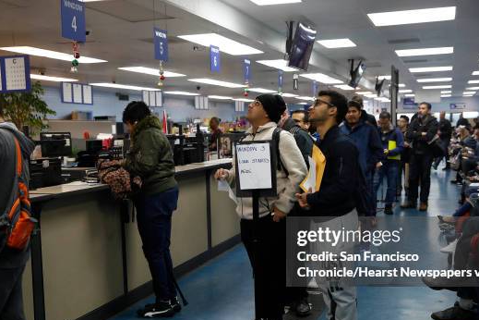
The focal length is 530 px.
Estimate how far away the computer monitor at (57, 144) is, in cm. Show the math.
Edge pixels: (39, 144), (71, 144)
True span ≈ 37.2 cm
Apparent span = 71 − 39 = 32 px
Distance = focal length × true span / apparent span = 530 × 37.2 / 32 = 616.1 cm
